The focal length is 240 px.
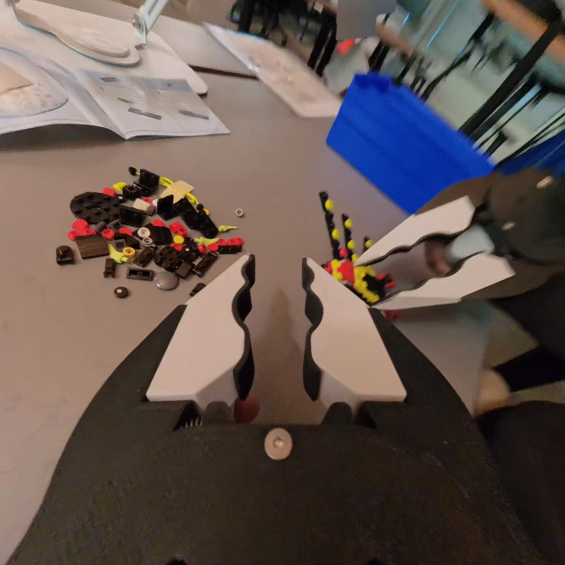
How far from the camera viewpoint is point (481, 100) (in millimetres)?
4280

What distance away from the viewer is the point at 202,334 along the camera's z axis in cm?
8.2

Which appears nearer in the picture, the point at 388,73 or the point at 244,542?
the point at 244,542

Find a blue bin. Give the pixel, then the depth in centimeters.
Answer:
[397,134], 36.3 centimeters

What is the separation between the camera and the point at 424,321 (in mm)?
289

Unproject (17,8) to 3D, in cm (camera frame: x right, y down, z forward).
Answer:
(-28.8, -29.9, 25.8)

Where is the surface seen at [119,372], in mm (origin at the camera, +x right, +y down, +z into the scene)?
(-47, 26, 69)

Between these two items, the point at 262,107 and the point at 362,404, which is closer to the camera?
the point at 362,404

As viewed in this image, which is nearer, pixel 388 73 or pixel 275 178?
pixel 275 178

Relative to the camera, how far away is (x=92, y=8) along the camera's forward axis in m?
0.337

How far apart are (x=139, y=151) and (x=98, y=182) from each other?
0.060 metres

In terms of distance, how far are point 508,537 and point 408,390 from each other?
28 millimetres

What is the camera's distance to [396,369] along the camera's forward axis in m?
0.071

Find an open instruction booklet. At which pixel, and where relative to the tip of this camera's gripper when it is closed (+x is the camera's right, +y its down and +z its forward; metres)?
(137, 107), offset (-0.160, -0.180, 0.110)

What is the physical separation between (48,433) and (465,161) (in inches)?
27.39

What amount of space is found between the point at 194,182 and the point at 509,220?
277 millimetres

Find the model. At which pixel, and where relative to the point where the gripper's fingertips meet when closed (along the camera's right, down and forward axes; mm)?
(362,276), offset (66, 10, 43)

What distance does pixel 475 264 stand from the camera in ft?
0.597

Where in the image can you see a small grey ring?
(239, 212)

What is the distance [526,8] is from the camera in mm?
1033

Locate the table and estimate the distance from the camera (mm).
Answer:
(275, 153), 345 mm

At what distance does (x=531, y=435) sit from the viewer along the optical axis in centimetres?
21.7
